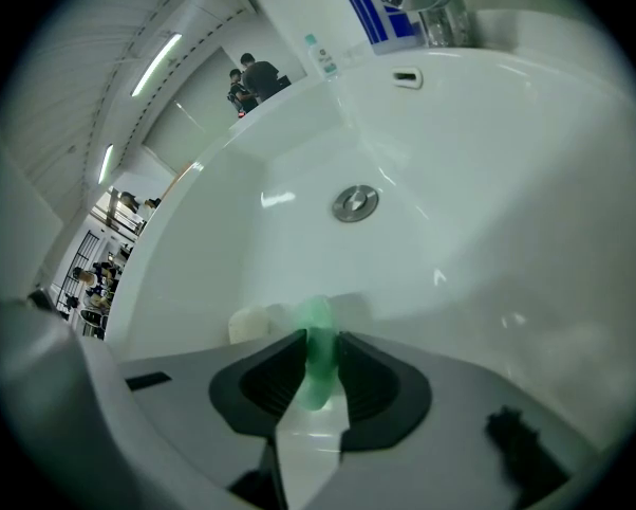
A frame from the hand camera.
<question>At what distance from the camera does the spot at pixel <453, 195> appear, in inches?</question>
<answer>roughly 3.8 inches</answer>
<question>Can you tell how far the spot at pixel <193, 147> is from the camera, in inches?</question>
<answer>roughly 123.7 inches</answer>
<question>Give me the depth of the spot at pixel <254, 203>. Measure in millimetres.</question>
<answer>roughly 307 millimetres</answer>
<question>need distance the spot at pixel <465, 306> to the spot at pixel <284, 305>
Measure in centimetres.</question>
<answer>roughly 18.0 centimetres</answer>
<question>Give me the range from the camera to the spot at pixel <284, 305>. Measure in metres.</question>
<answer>roughly 0.183 metres</answer>
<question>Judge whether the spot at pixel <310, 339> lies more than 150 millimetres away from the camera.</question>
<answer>no</answer>
